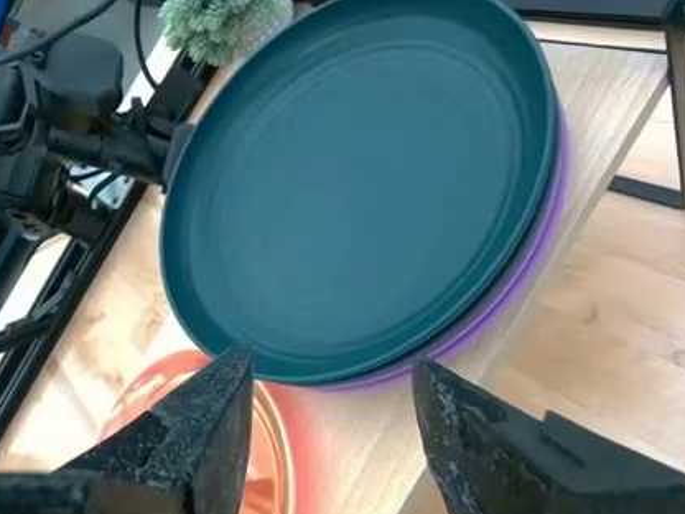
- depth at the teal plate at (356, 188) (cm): 25.1
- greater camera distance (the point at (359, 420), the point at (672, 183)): point at (672, 183)
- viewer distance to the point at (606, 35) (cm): 40.6
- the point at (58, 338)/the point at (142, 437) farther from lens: point at (58, 338)
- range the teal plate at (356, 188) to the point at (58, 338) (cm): 55.6
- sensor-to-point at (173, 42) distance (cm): 55.7
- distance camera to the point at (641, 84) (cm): 23.8
